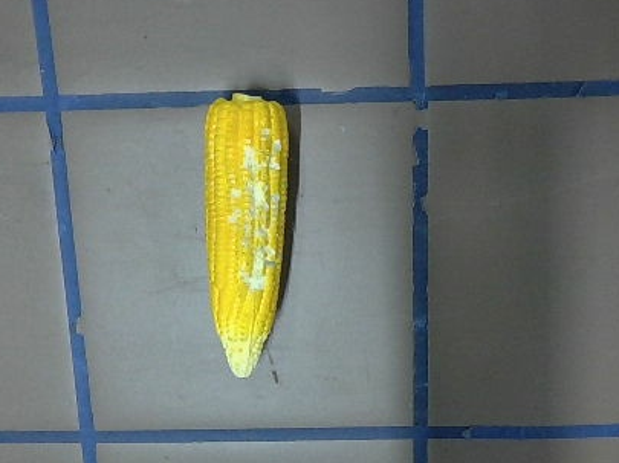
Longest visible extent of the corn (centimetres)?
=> 18.5 cm
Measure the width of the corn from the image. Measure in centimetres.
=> 5.0 cm
